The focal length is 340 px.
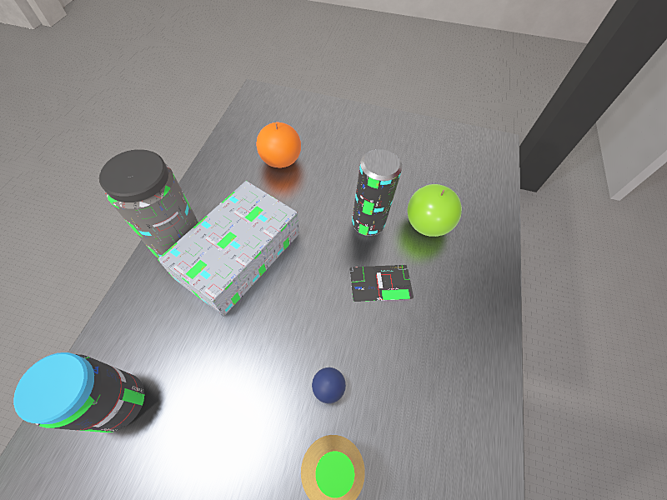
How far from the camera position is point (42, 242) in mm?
1402

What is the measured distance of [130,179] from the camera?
381mm

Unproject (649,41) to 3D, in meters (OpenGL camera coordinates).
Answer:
(0.957, 0.633, -1.043)

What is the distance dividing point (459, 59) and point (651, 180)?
1.25m

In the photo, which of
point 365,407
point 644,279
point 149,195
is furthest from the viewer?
point 644,279

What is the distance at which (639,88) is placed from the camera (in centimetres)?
163.0

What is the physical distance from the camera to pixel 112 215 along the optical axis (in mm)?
1481

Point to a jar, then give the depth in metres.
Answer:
[77,394], 0.298 metres

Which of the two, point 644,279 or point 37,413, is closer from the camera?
point 37,413

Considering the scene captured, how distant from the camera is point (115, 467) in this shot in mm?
372

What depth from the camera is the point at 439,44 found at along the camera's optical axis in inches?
88.87

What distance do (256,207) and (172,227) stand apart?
0.11 meters

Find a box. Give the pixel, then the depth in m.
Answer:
[232,247], 0.449 m

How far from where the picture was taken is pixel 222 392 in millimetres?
414

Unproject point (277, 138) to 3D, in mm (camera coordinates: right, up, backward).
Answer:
(-89, 175, -542)

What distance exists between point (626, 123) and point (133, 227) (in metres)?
2.15

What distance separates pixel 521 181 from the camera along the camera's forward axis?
1.61 m

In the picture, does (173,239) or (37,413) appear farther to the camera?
(173,239)

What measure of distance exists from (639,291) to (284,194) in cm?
158.4

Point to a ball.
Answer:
(328, 385)
